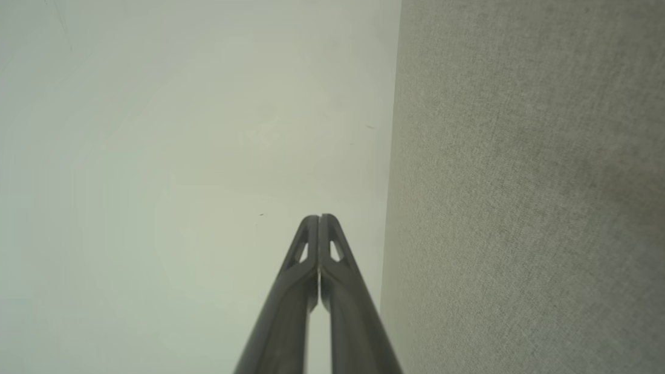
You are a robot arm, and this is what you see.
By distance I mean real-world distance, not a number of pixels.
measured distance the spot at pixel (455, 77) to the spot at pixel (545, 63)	0.092 m
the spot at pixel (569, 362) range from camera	0.135 m
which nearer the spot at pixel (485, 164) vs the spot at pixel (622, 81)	The spot at pixel (622, 81)
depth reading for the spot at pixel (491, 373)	0.192 m
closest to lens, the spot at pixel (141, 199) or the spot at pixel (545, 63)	The spot at pixel (545, 63)
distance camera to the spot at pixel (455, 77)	0.239 m
